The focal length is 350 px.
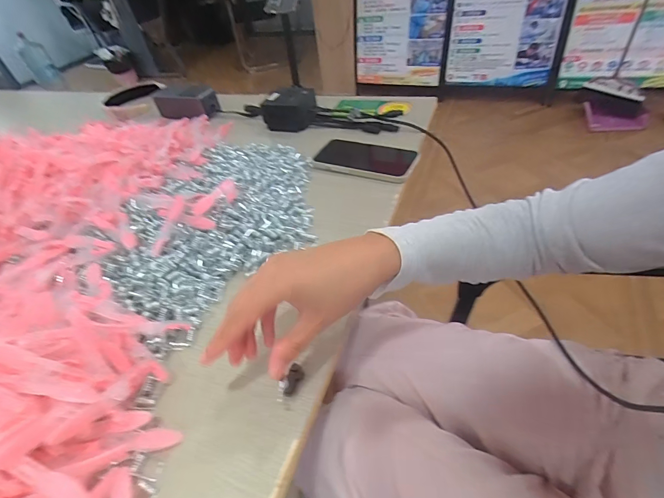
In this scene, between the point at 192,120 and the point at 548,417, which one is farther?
the point at 192,120

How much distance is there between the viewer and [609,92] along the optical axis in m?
1.793

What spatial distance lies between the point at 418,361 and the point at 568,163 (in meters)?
1.823

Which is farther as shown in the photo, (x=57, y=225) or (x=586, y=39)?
(x=586, y=39)

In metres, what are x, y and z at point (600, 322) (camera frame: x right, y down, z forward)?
(0.809, 0.221, 1.069)

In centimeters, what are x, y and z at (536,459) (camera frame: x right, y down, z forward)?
(22.3, 22.9, 38.4)

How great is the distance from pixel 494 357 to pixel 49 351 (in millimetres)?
419

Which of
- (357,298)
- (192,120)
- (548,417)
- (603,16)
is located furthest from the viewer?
(603,16)

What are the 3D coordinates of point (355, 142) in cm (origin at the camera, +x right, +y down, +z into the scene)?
(3.6, -16.2, 54.2)

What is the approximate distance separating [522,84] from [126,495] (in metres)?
2.294

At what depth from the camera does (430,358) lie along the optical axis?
0.367 metres

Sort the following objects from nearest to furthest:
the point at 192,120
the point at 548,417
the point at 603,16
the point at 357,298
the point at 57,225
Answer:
the point at 357,298 → the point at 548,417 → the point at 57,225 → the point at 192,120 → the point at 603,16

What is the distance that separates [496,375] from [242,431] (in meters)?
0.270

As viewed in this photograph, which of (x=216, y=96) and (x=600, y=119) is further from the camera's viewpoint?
(x=600, y=119)

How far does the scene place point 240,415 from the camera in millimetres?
278

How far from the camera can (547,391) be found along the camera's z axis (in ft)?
1.263

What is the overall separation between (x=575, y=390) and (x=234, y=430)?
356mm

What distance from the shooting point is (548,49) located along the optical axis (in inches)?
71.65

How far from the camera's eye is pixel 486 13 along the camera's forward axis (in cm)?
182.1

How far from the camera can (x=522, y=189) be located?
1.769m

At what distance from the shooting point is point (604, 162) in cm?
170.5

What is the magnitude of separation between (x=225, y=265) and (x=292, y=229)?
8.9 cm

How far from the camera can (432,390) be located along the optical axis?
0.363 metres
